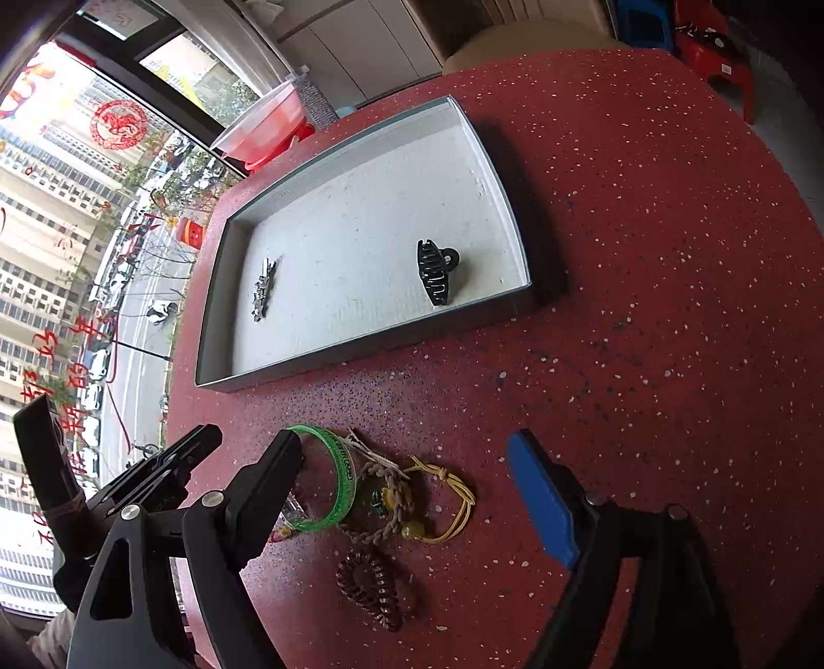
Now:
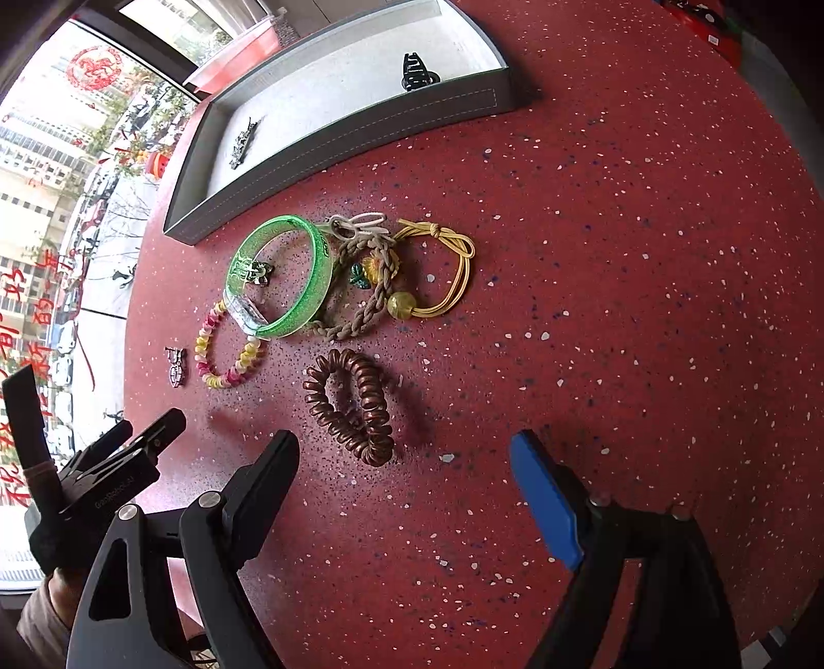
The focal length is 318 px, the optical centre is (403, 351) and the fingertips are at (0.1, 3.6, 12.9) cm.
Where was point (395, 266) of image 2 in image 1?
[408, 501]
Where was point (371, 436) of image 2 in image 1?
[384, 610]
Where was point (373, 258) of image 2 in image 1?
[390, 490]
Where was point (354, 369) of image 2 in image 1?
[373, 564]
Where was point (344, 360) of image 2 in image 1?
[367, 557]
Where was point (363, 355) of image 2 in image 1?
[382, 553]
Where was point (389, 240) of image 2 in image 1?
[403, 476]
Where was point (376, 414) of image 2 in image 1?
[389, 599]
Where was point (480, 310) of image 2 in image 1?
[476, 541]
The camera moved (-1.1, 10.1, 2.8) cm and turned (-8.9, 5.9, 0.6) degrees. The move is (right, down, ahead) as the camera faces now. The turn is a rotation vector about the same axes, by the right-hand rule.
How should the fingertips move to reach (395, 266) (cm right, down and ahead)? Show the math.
In image 1: (408, 501)
Lens distortion: too large to triangulate
Depth ≈ 14.8 cm
Right of the camera = (x − centre x) × depth ÷ focal length = (395 − 403) × 14.8 ÷ 318 = -0.4 cm
Down from the camera = (y − centre y) × depth ÷ focal length = (266 − 351) × 14.8 ÷ 318 = -4.0 cm
From the fingertips = (right, down, depth) − fingertips = (-0.4, -4.0, 14.8) − (0.1, 3.6, 12.9) = (-0.5, -7.6, 1.9) cm
Between the fingers? no
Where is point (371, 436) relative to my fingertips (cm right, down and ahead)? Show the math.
In image 1: (384, 610)
Lens distortion: too large to triangulate
Depth ≈ 13.1 cm
Right of the camera = (x − centre x) × depth ÷ focal length = (371 − 403) × 13.1 ÷ 318 = -1.3 cm
Down from the camera = (y − centre y) × depth ÷ focal length = (436 − 351) × 13.1 ÷ 318 = 3.5 cm
From the fingertips = (right, down, depth) − fingertips = (-1.3, 3.5, 13.1) − (0.1, 3.6, 12.9) = (-1.4, -0.1, 0.2) cm
Between the fingers? yes
